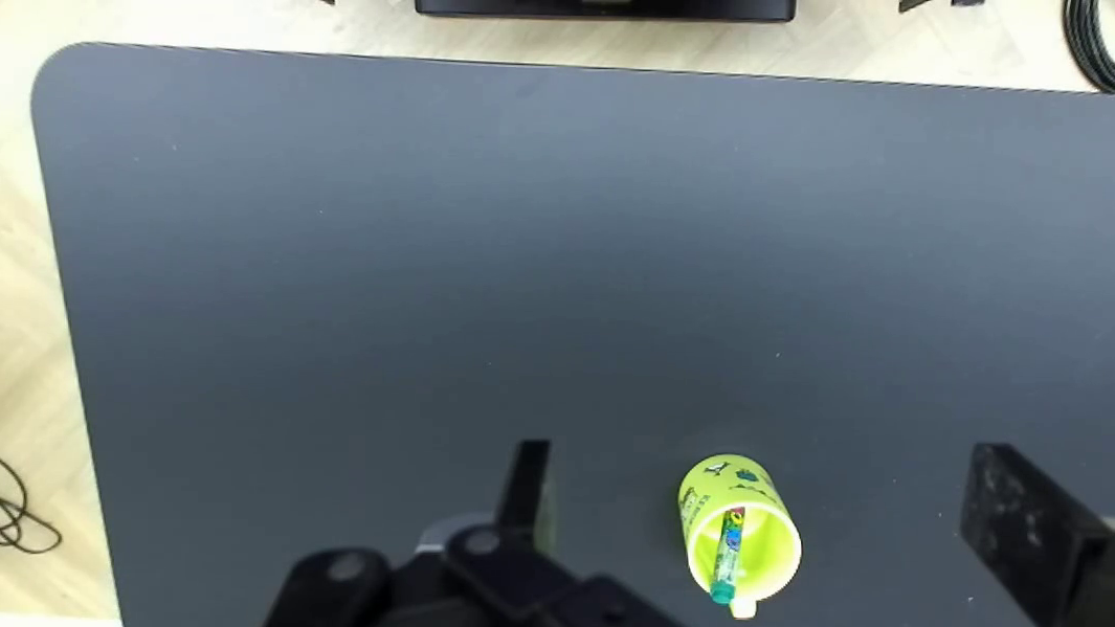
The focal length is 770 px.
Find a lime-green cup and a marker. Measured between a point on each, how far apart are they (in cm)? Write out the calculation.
Lime-green cup: pixel (726, 485), depth ≈ 61.8 cm
Marker: pixel (730, 535), depth ≈ 60.6 cm
Gap across the image ≈ 3.8 cm
Depth gap = 61.8 - 60.6 = 1.2 cm
Distance = √(gap across the image² + depth gap²) = √(3.8² + 1.2²) = 4.0 cm
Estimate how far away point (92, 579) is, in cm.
157.4
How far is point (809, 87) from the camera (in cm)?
57.9
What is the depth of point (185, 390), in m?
0.638
